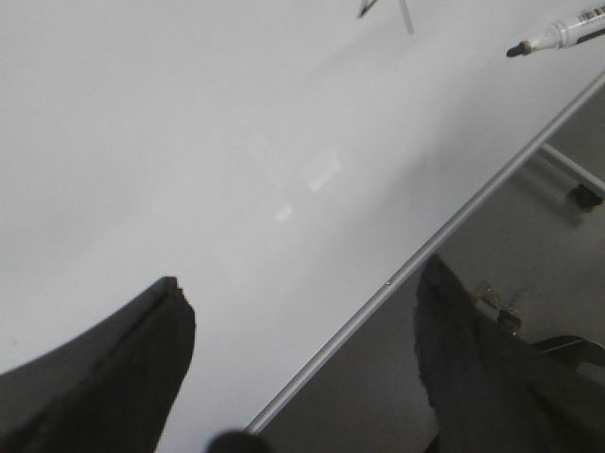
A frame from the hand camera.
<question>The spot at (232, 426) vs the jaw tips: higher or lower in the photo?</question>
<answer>lower</answer>
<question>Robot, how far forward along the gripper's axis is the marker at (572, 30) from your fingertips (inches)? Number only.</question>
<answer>5.6</answer>
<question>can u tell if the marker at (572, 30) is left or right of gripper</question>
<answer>right</answer>
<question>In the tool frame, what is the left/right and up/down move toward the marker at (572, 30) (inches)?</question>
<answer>5.2 right; 2.8 up</answer>
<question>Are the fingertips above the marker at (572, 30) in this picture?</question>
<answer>no</answer>
